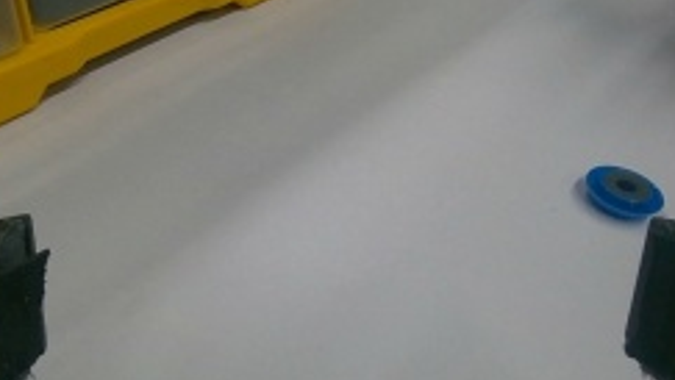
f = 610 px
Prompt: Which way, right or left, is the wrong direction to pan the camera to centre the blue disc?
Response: Left.

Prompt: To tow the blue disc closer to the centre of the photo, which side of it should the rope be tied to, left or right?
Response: Left.

